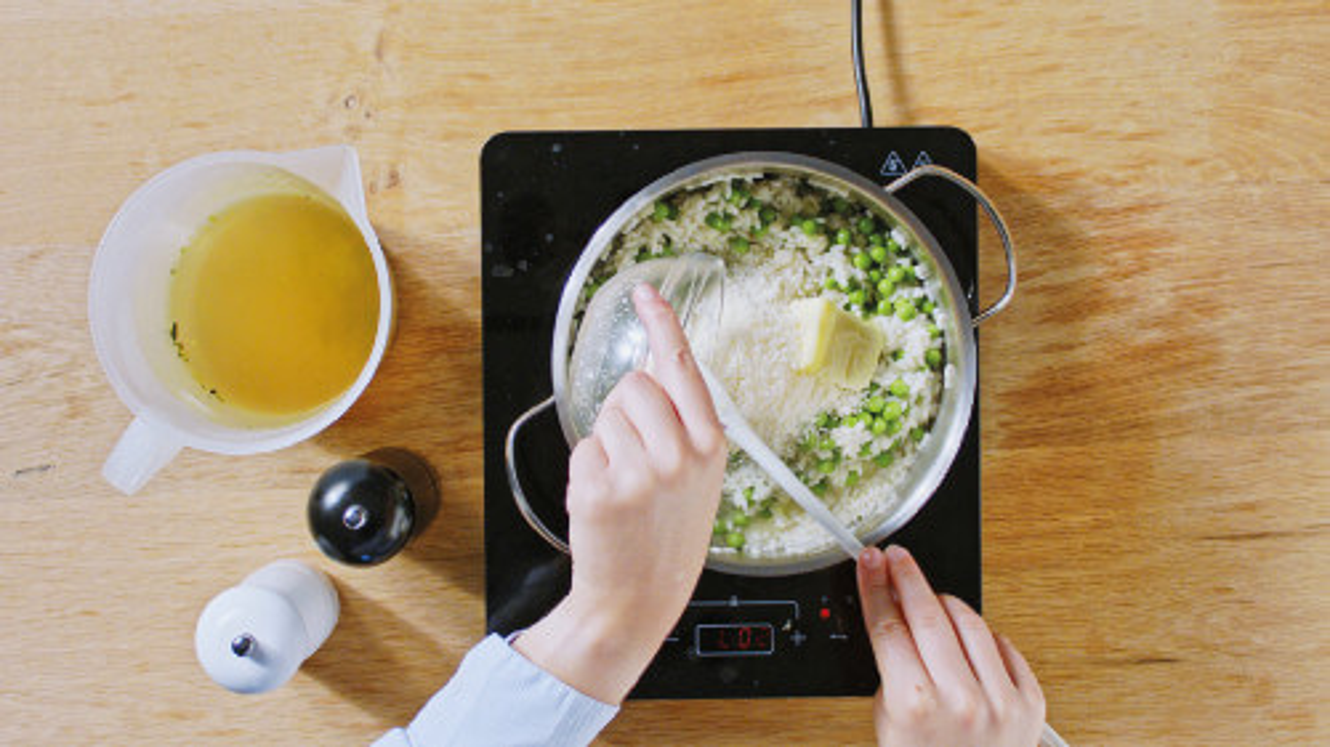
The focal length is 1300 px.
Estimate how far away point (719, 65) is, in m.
0.787
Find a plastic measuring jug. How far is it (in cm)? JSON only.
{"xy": [150, 291], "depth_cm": 71.0}
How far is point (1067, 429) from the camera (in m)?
0.790
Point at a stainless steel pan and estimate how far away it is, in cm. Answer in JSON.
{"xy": [953, 333], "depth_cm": 70.6}
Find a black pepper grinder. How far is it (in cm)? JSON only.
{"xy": [371, 506], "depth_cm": 70.9}
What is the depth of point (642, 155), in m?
0.738
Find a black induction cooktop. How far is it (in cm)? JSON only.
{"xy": [520, 378], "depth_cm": 73.9}
